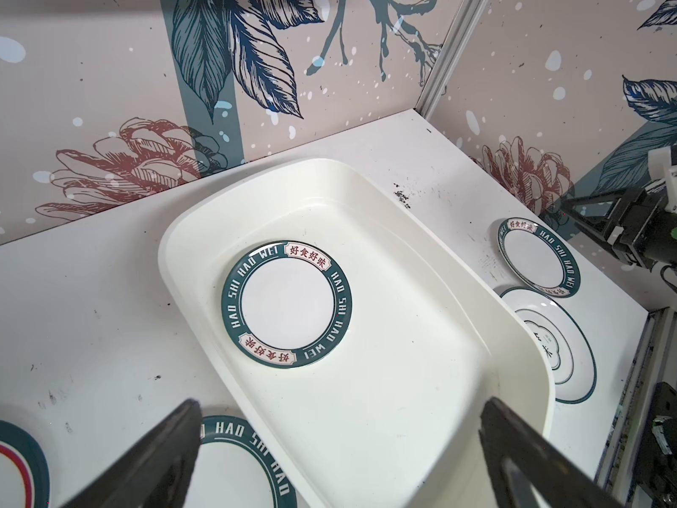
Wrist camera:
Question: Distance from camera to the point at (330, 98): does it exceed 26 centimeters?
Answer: Yes.

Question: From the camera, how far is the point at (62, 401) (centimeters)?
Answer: 30.9 centimeters.

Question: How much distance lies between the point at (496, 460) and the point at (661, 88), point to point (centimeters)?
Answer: 72.8 centimeters.

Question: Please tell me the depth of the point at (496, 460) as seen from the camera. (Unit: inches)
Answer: 3.4 inches.

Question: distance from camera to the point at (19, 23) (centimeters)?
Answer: 27.3 centimeters.

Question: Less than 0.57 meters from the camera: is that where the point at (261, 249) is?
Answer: Yes.

